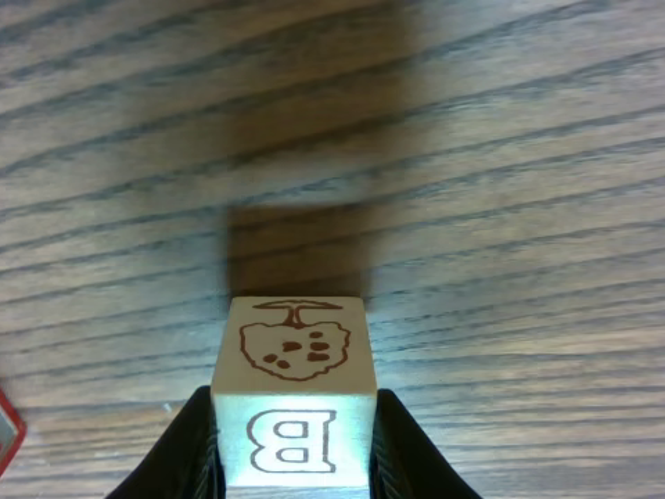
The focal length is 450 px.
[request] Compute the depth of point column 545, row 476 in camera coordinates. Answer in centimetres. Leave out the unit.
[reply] 14.5
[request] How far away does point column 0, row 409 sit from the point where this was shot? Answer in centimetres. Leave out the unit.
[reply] 11.6
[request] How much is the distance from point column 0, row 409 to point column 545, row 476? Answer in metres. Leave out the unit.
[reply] 0.162
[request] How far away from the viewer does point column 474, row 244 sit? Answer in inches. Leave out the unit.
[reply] 4.0
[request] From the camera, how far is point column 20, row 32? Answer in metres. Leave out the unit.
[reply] 0.076
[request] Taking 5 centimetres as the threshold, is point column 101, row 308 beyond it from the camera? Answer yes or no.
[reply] yes
